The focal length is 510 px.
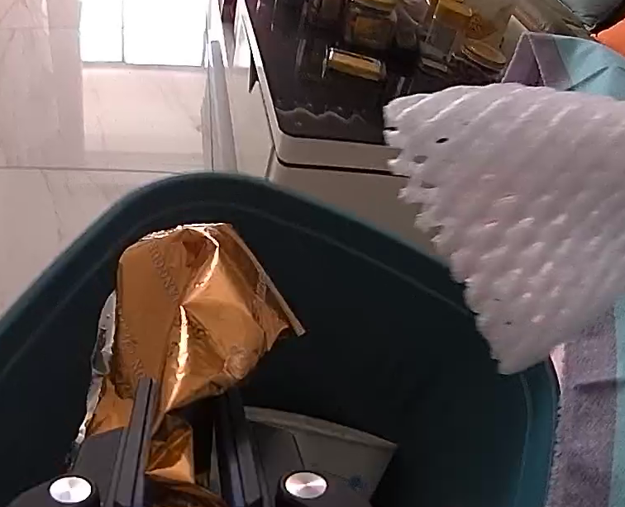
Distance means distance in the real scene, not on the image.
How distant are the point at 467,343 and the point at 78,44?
1.72 m

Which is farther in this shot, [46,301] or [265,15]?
[265,15]

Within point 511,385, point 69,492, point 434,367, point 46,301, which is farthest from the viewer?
point 434,367

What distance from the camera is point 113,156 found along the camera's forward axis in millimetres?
1162

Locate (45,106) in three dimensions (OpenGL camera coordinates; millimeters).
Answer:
(-728, 423, -1239)

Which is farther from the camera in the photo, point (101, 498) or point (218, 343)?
point (218, 343)

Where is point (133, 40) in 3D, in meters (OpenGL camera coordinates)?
(-0.588, 0.754, -1.578)

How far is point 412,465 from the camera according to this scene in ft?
0.75

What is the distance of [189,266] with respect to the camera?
123 millimetres

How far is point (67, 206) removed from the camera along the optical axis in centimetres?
102.2

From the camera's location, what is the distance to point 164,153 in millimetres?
1214

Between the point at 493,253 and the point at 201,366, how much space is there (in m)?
0.07

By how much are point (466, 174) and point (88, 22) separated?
1.91 m

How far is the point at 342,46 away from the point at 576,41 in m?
0.63

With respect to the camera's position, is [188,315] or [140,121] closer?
[188,315]

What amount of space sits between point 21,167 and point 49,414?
3.706 feet

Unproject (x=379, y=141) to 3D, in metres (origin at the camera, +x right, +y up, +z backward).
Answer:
(0.099, 0.157, -0.712)

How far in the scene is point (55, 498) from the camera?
0.06 metres

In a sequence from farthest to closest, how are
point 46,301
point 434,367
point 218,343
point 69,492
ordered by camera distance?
point 434,367, point 46,301, point 218,343, point 69,492

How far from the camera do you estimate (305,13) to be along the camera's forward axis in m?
0.95

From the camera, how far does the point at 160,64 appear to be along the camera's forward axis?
1.50 meters

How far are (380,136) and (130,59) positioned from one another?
1119mm

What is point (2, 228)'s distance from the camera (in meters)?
0.93
